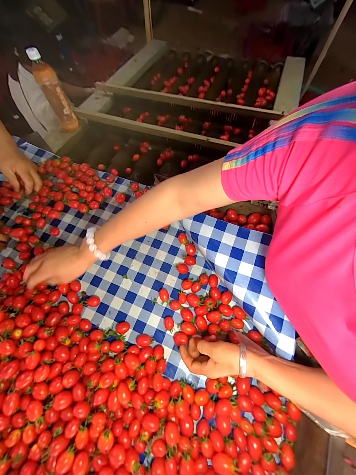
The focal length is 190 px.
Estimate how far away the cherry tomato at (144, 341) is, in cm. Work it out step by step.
Edges: (136, 340), (151, 340)
Actual span ≈ 3.4 cm
Apparent span = 151 − 136 = 15 px
Distance from the camera = focal length × actual span ÷ apparent span = 190 × 3.4 ÷ 15 = 43.1 cm
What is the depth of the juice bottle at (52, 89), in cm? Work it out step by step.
Edges: (30, 47), (73, 132)
Actual span ≈ 31.4 cm
Apparent span = √((73 − 30)² + (132 − 47)²) = 95 px
Distance from the camera = focal length × actual span ÷ apparent span = 190 × 31.4 ÷ 95 = 62.8 cm
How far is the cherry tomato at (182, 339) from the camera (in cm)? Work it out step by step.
Edges: (173, 338), (188, 338)
Actual span ≈ 3.3 cm
Apparent span = 188 − 173 = 15 px
Distance from the camera = focal length × actual span ÷ apparent span = 190 × 3.3 ÷ 15 = 41.8 cm
